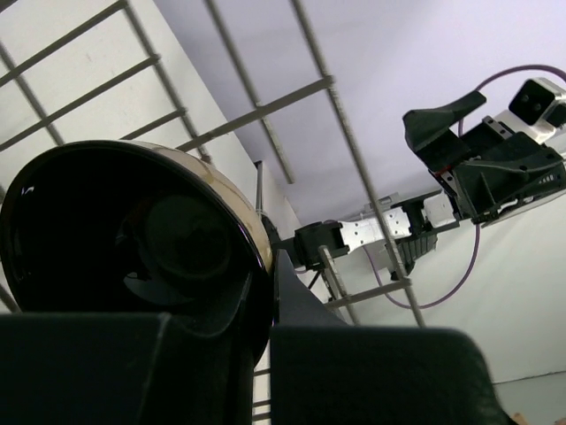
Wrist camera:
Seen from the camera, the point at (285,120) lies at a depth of 31.9 inches.
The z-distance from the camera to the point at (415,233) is 29.7 inches.
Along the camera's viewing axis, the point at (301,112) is 31.4 inches out.
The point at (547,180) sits 16.3 inches from the camera.
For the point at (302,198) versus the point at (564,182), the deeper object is the point at (302,198).
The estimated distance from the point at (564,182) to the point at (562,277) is 54.3 inches.
